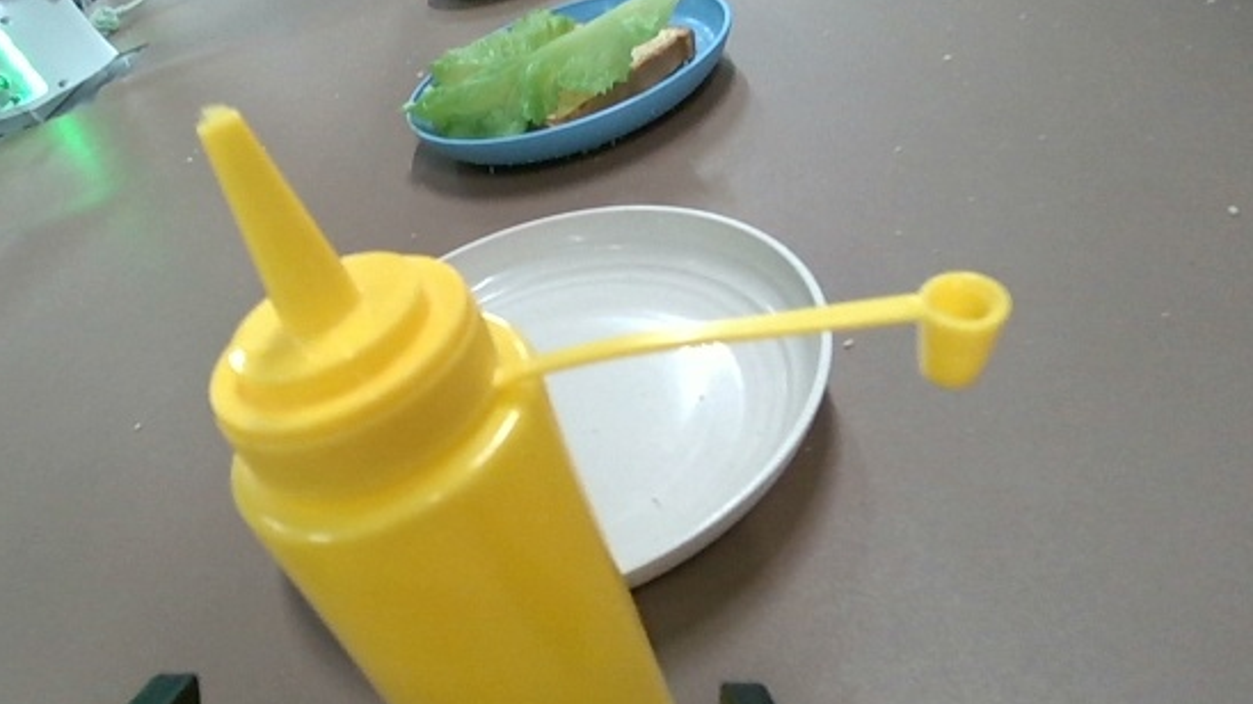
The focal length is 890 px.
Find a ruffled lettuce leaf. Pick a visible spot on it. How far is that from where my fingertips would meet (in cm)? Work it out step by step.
Where the fingertips would meet: at (468, 700), depth ≈ 16.4 cm
Ruffled lettuce leaf: at (499, 90), depth ≈ 49.0 cm
Forward = object depth − fingertip depth = 49.0 − 16.4 = 32.6 cm
Right of the fingertips ≈ -0.5 cm
Down from the fingertips ≈ -22.0 cm
Straight-line distance = √(forward² + right² + down²) = √(32.6² + (-0.5)² + (-22.0)²) = 39.3 cm
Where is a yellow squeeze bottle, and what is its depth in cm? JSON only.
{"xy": [401, 476], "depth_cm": 10.6}
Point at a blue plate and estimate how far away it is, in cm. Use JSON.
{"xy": [700, 10], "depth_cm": 53.1}
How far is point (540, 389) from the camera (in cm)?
11.5
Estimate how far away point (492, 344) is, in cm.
11.4
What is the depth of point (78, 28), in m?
1.002
